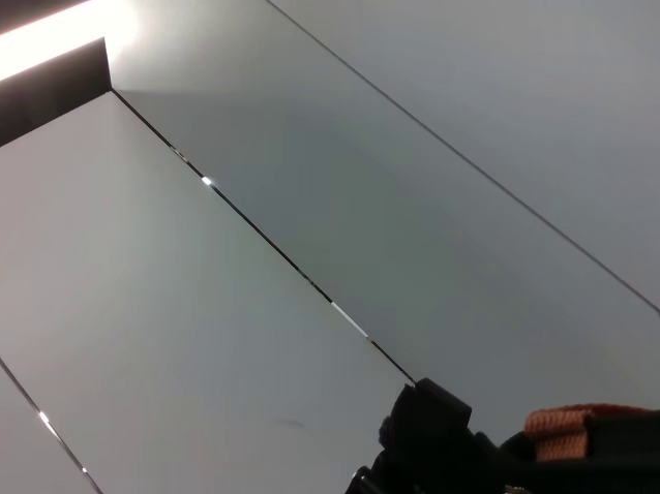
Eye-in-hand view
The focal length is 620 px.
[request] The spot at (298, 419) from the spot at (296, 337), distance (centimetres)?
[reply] 12.1
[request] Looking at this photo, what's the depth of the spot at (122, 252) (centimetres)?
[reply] 96.4
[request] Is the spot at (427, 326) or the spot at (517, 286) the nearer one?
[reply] spot at (517, 286)
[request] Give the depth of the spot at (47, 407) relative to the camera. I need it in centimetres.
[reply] 82.7
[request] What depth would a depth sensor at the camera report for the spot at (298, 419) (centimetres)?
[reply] 86.5
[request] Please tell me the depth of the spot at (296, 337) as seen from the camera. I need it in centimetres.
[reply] 92.7
